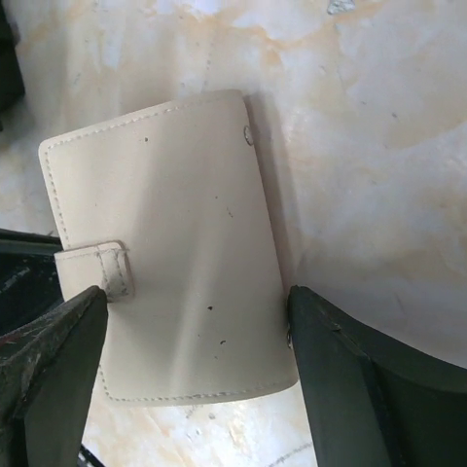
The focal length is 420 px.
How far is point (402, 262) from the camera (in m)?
0.13
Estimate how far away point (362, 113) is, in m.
0.13
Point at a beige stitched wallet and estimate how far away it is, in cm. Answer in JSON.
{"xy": [155, 184], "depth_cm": 14.7}
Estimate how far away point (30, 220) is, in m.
0.27
